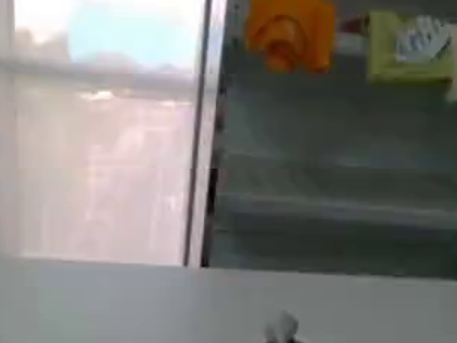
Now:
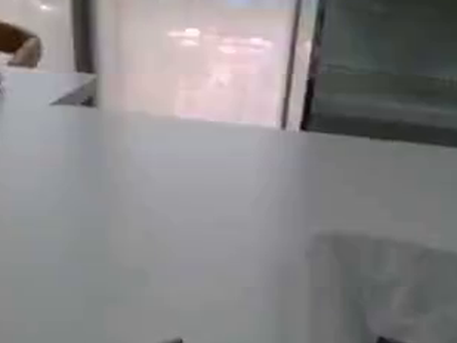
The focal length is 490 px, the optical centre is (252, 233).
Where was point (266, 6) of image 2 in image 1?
[168, 100]
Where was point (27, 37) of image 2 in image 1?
out of view
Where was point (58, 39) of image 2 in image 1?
out of view
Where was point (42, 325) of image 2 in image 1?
out of view
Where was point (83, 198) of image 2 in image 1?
out of view
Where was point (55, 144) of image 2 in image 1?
out of view
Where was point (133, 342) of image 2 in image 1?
out of view
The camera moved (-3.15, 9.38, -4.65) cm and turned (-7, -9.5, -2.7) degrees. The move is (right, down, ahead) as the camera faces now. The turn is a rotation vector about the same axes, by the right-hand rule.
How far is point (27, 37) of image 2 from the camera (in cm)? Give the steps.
In image 1: out of view, so can't triangulate
Estimated depth ≈ 143.0 cm
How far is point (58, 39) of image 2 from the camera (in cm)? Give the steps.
In image 1: out of view, so can't triangulate
Estimated depth ≈ 165.3 cm
